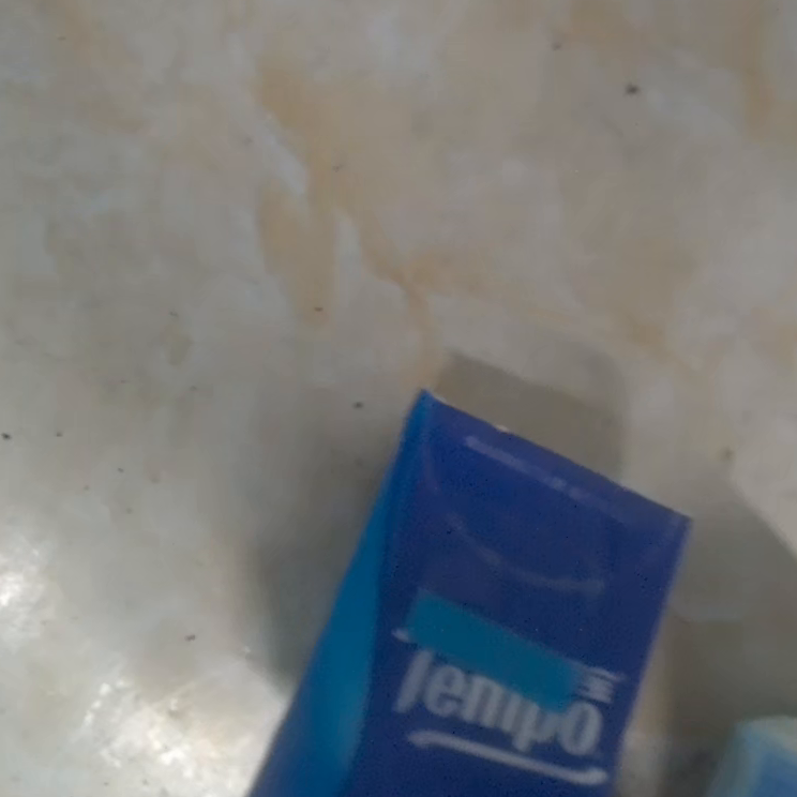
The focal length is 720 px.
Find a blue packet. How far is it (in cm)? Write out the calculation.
Position in the image: (440, 760)
Endpoints: (325, 625), (618, 750)
Size in the image = √((618 − 325)² + (750 − 625)²) = 319 px
True size ≈ 5.0 cm
Depth = focal length × true size ÷ size in the image = 720 × 5.0 ÷ 319 = 11.3 cm
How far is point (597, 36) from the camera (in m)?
0.145
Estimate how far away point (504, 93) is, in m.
0.145
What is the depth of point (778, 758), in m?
0.121
